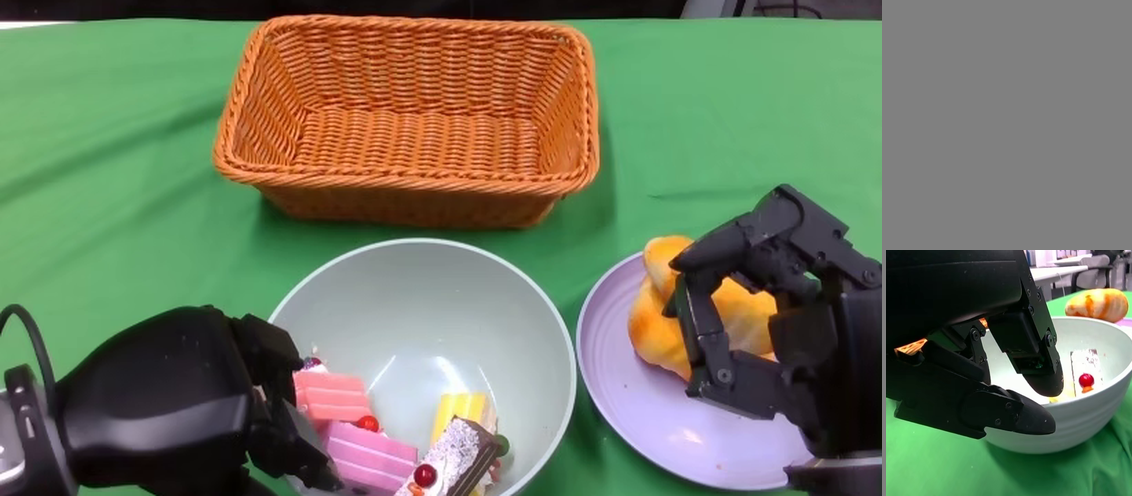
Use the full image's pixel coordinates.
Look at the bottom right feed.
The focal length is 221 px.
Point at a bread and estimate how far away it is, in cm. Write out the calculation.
Position in the image: (1096, 303)
Edges: (1065, 305), (1128, 305)
Size in pixels = 1128 - 1065 = 63 px
Physical size ≈ 10.7 cm
Depth = focal length × physical size / size in pixels = 221 × 10.7 / 63 = 37.5 cm
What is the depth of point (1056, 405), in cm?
14.4
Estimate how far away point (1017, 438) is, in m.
0.164
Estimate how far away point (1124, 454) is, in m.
0.219
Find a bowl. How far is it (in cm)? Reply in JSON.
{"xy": [1106, 390], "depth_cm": 15.3}
